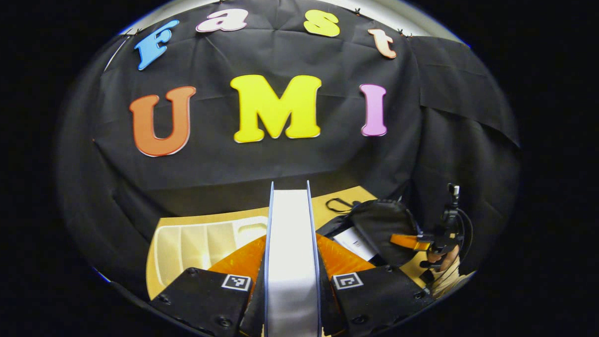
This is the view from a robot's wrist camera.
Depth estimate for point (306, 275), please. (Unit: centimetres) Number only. 8.2
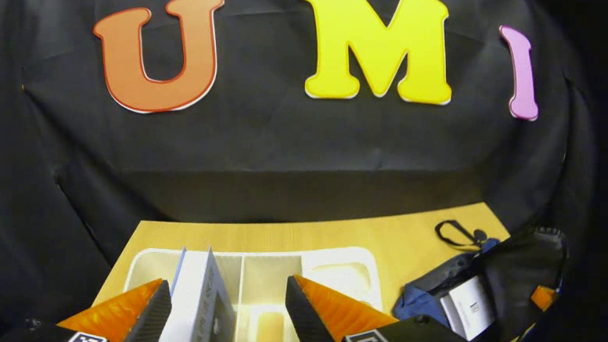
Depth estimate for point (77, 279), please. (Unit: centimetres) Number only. 48.4
